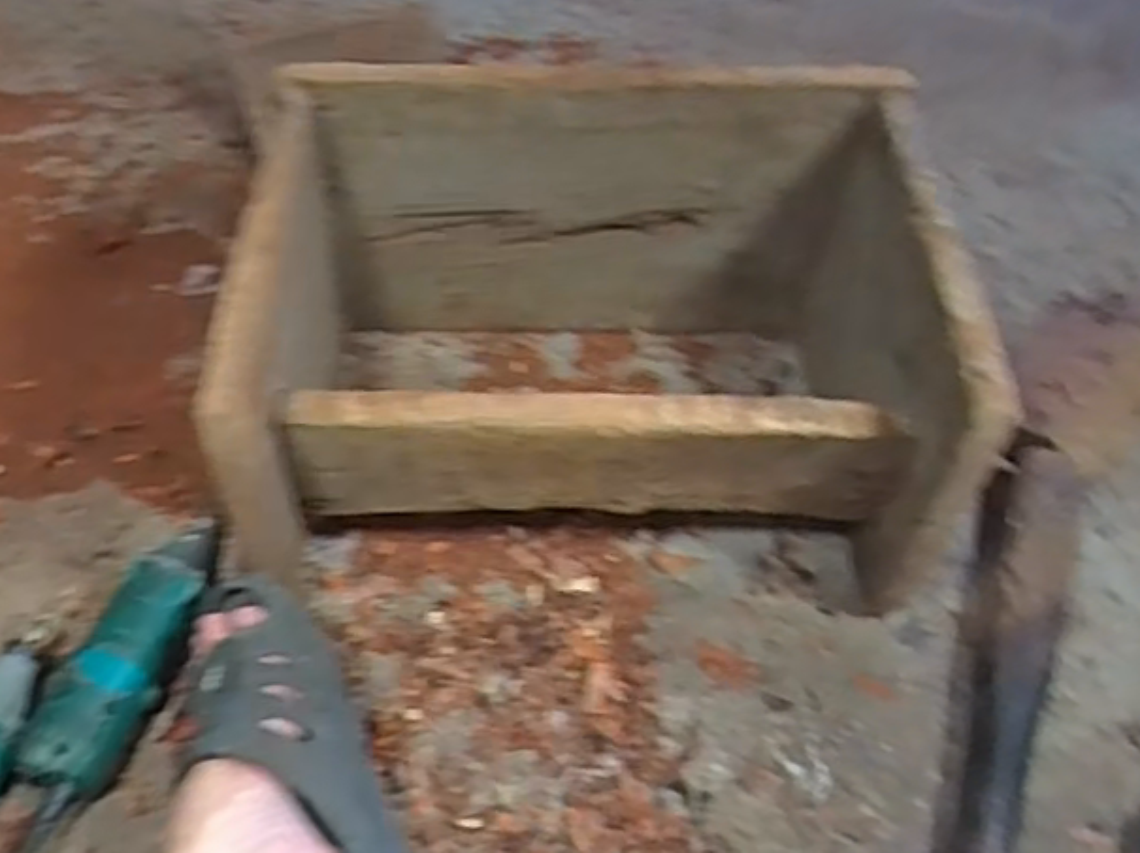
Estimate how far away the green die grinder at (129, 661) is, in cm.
69.0
